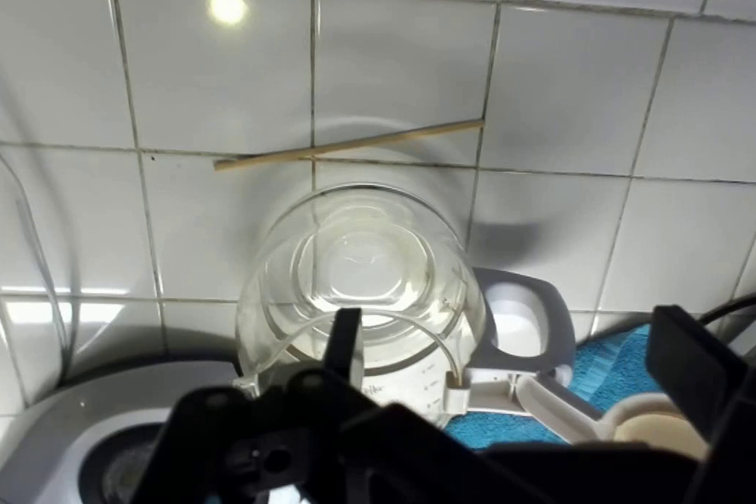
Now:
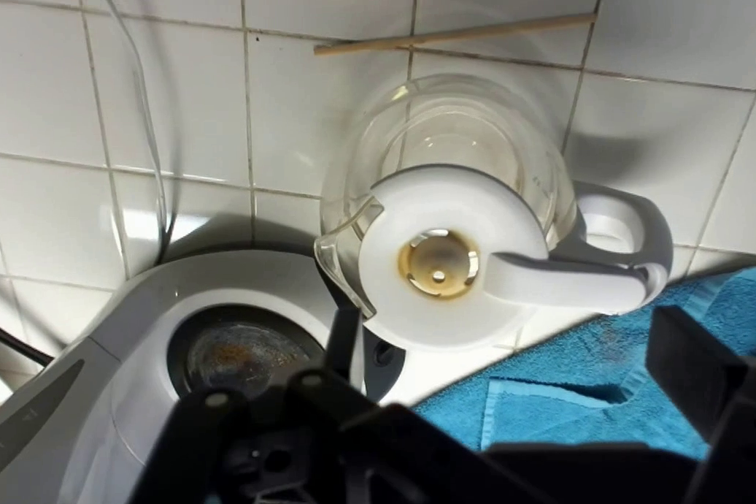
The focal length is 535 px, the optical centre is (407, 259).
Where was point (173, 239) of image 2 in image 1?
[75, 357]
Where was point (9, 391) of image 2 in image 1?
out of view
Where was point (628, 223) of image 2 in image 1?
[532, 307]
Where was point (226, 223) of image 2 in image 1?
[134, 335]
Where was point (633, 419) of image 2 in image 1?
hidden
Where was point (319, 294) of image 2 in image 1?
hidden
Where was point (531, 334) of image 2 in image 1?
[456, 404]
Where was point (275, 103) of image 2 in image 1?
[177, 216]
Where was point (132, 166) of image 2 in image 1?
[22, 287]
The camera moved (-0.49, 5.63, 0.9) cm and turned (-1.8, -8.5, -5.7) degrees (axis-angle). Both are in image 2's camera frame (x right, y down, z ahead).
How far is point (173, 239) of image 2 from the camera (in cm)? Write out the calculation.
In image 1: (75, 357)
Lens distortion: small
Without the rotation = (75, 357) rotated by (1.8, 8.5, 5.7) degrees = (171, 306)
Disparity in y = 306 − 239 = 67 px
Pixels from centre = 306 − 259 = 47 px
Depth = (focal length × move down − pixels from centre × move ahead) / disparity = (535 × 5.63 − 47 × 0.9) / 67 = (3012.05 − 42.3) / 67 = 2969.75 / 67 = 44.3 cm
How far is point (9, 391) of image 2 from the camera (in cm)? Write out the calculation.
In image 1: out of view, so can't triangulate
Estimated depth ≈ 51.3 cm
